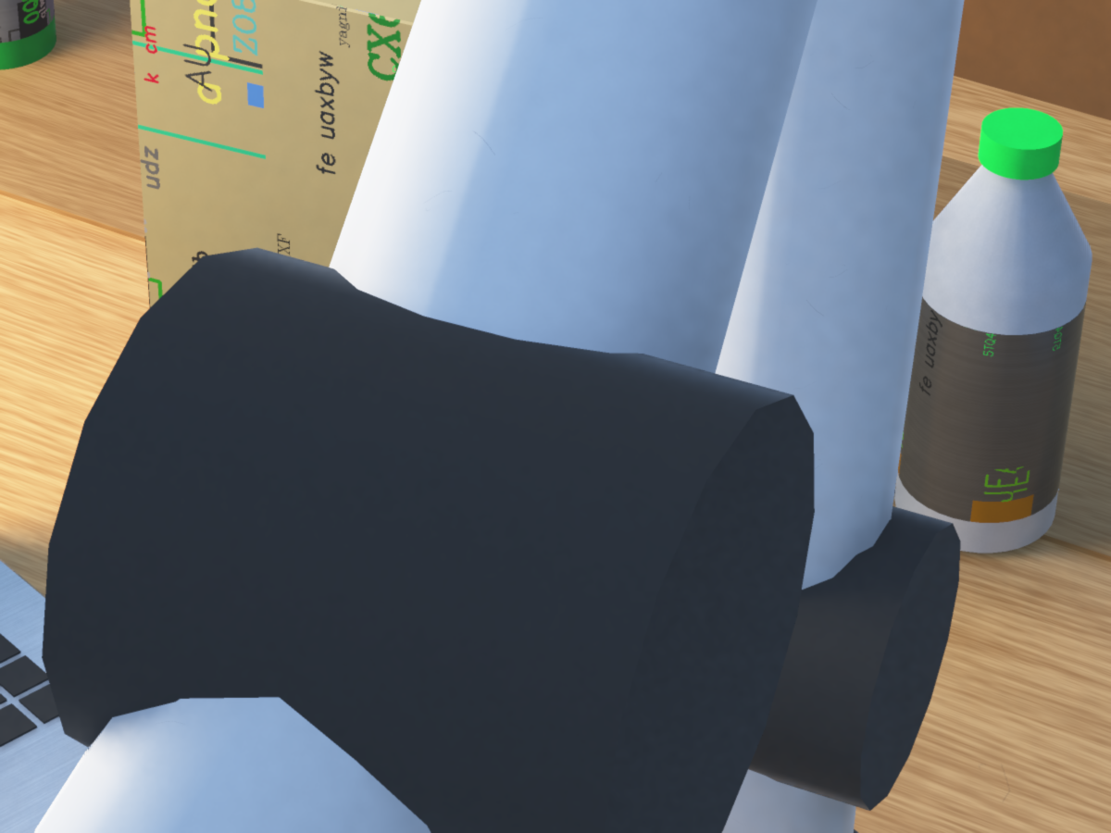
depth at the bottle @ 997,343 ... 46.9 inches.
more distant of the spot at pixel 171,183 / the spot at pixel 623,459 ... The spot at pixel 171,183.
the spot at pixel 494,802 distance from viewpoint ... 18.8 inches.
